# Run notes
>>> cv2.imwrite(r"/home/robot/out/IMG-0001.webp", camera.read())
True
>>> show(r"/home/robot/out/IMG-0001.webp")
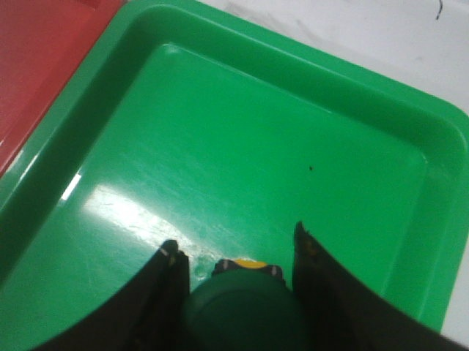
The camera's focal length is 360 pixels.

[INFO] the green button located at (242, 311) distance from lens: 3.7 inches
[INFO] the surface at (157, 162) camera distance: 9.9 inches
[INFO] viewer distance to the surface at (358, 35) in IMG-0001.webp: 11.3 inches
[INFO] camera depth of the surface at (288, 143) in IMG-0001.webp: 10.2 inches
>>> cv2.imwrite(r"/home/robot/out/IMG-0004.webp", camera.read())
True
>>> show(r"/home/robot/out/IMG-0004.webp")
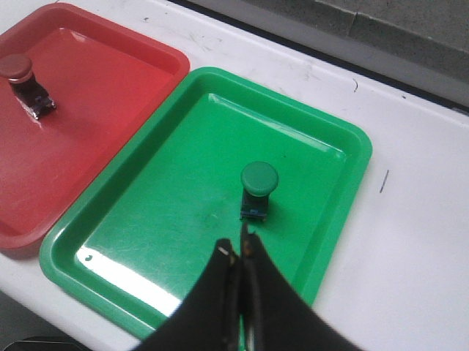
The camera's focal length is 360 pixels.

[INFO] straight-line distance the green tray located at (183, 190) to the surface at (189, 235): 2.2 inches
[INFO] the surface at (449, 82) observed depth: 19.8 inches
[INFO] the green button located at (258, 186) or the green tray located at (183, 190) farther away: the green tray
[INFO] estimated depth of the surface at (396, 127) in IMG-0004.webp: 19.7 inches
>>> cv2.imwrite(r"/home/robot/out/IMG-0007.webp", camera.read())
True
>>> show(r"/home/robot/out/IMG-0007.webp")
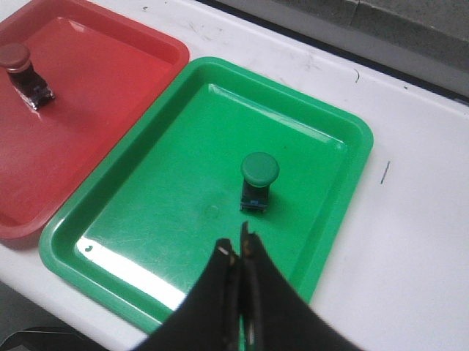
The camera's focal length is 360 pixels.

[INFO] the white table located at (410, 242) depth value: 15.9 inches
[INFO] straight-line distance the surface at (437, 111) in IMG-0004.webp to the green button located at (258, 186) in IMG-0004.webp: 13.1 inches
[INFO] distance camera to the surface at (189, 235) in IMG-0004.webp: 15.6 inches
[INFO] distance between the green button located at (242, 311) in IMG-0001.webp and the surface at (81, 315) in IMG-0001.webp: 6.6 inches
